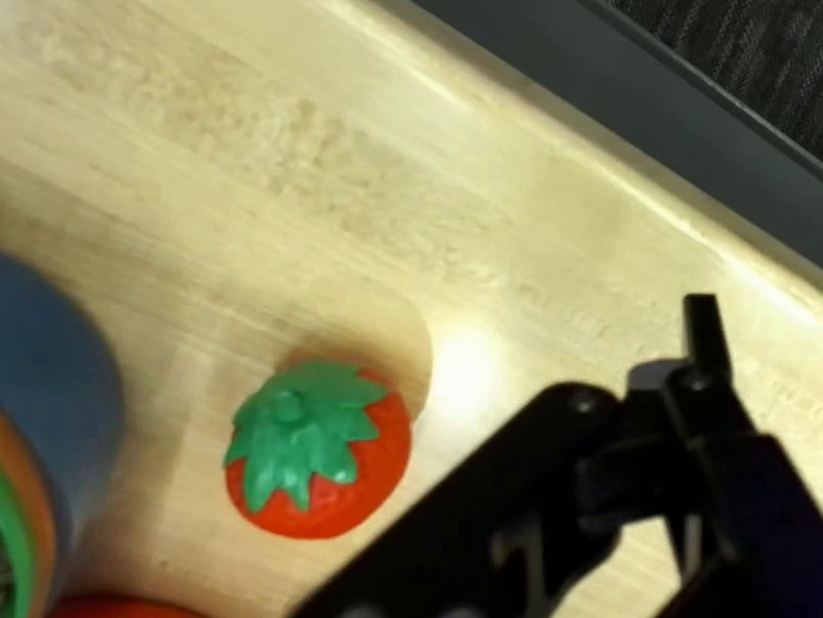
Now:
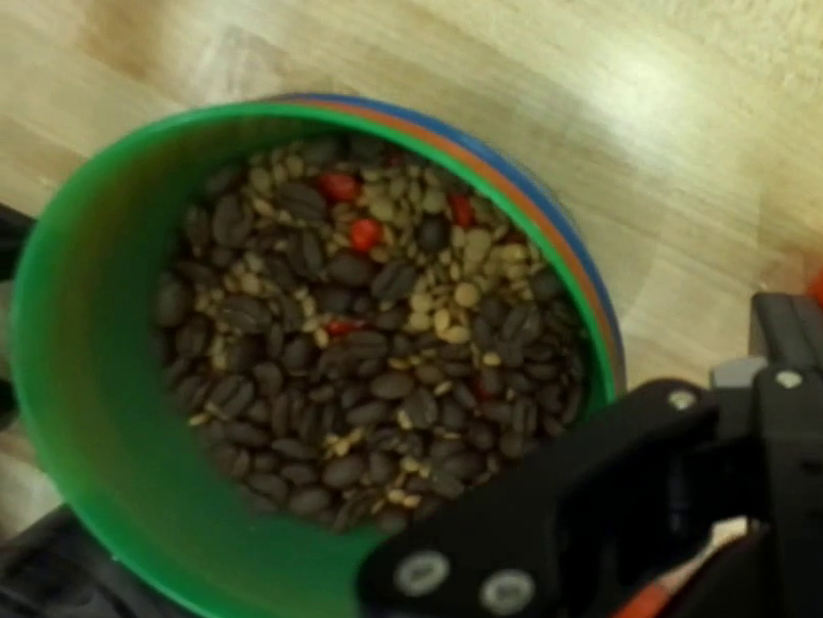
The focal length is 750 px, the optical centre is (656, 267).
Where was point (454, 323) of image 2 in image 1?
out of view
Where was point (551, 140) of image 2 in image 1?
[51, 233]
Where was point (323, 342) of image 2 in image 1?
out of view
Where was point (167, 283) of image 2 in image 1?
out of view
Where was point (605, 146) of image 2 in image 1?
[110, 241]
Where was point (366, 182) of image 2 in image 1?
out of view
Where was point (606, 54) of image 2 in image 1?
[97, 157]
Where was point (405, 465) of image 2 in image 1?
out of view
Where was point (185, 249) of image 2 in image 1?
out of view
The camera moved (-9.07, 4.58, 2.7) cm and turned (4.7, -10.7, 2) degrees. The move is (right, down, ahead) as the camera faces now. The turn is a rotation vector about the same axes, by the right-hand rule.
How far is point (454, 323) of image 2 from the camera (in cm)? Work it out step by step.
In image 1: out of view, so can't triangulate
Depth by eye ≈ 17.6 cm
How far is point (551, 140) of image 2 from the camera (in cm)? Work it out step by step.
In image 1: (51, 233)
Lens distortion: small
Without the rotation = (51, 233) rotated by (-4.7, 10.7, -2) degrees = (254, 312)
Disparity in x = 254 − 551 = -297 px
Pixels from centre = 254 − 656 = -402 px
Depth = (focal length × move right − pixels from centre × move ahead) ÷ disparity = (750 × (-9.07) − (-402) × 2.7) ÷ (-297) = (-6802.5 − (-1085.4)) ÷ (-297) = -5717.1 ÷ (-297) = 19.2 cm
